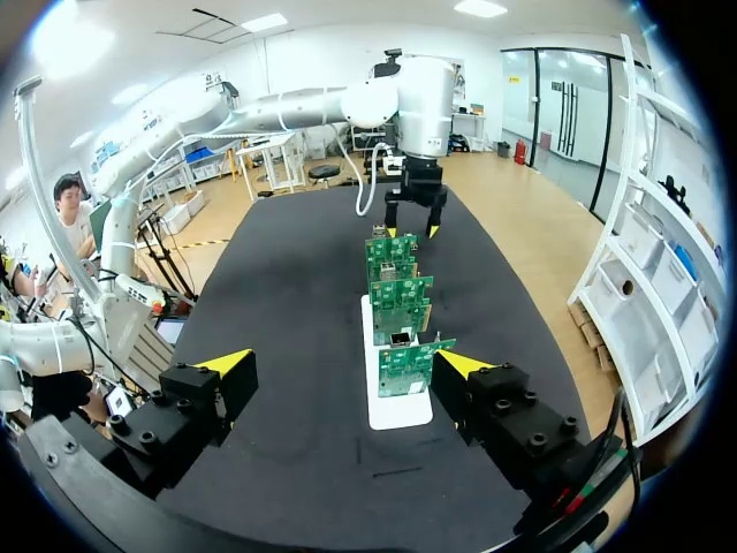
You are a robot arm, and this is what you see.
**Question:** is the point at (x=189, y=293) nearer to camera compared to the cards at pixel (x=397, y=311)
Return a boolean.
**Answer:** false

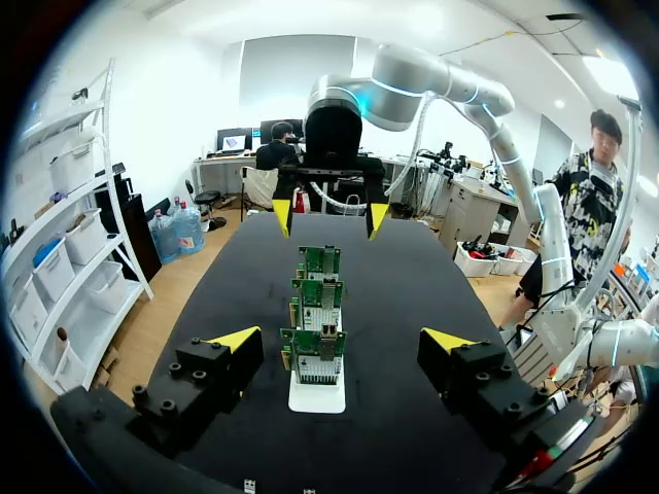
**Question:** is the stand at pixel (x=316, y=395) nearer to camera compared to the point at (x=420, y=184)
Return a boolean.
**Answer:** true

